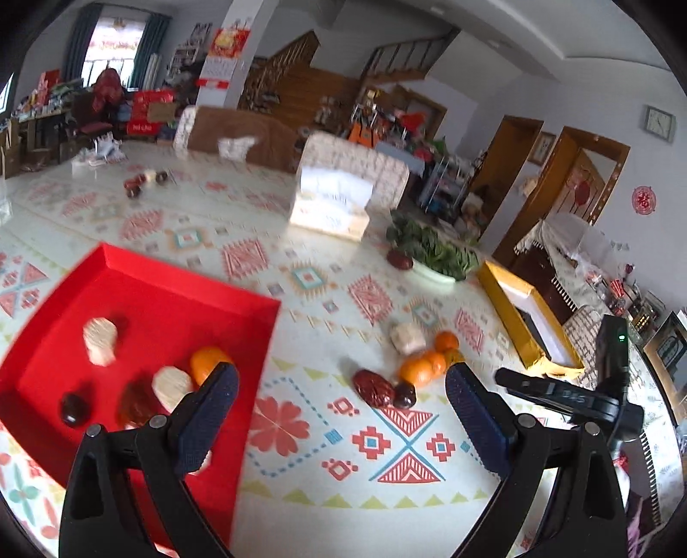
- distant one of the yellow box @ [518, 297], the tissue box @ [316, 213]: yellow box
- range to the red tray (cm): 22.5
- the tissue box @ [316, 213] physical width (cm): 5.6
